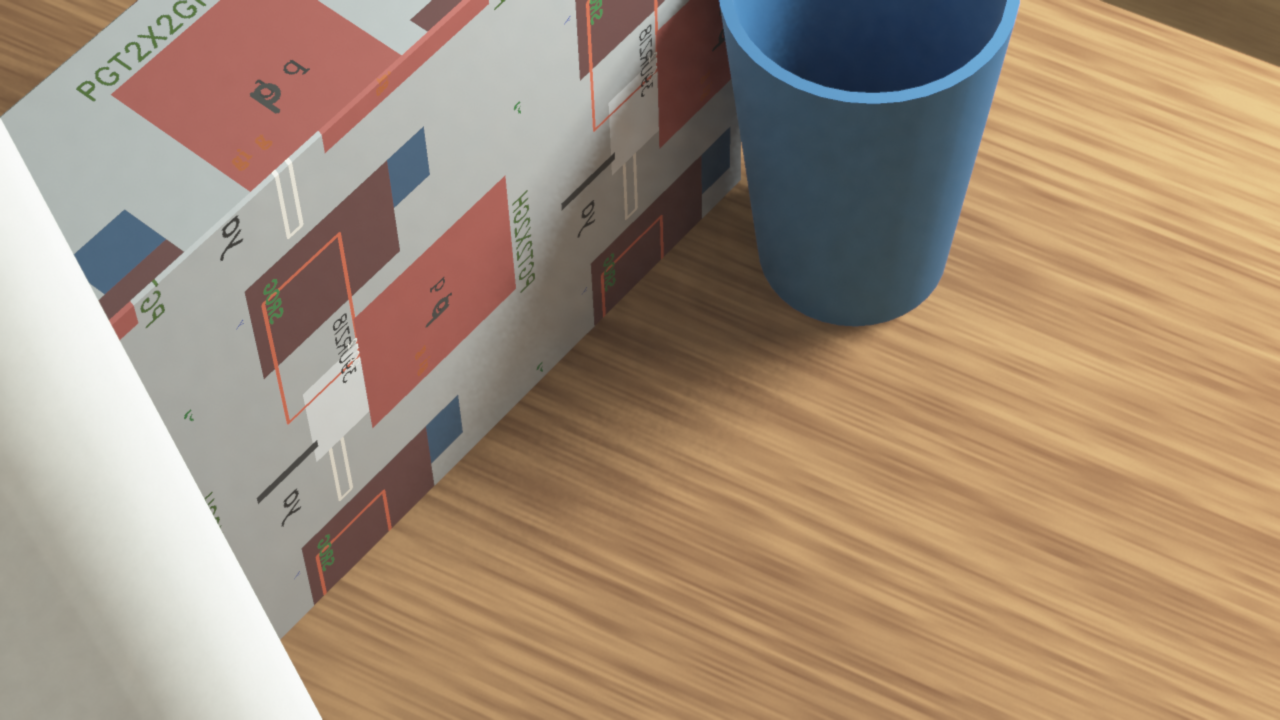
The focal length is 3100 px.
In this image, which is closer: the surface at (1203, 319) or the surface at (229, 577)?
=> the surface at (229, 577)
distance from camera to the cup near (859, 156), in mm? Don't use digits.
=> seven hundred sixteen millimetres
Of the surface at (291, 527) and the surface at (21, 268), which is a longer way from the camera?
=> the surface at (291, 527)
Depth of the surface at (443, 455) from the viewer, in mm? Don't use digits.
=> seven hundred fifty-eight millimetres
If I drew a straight line from the surface at (443, 455) to the cup near (859, 156), how long would it be, in mm? Don't use digits.
=> one hundred twenty-eight millimetres
How far back from the lens is the surface at (681, 463), in mm? Don't use digits.
=> seven hundred sixty-six millimetres
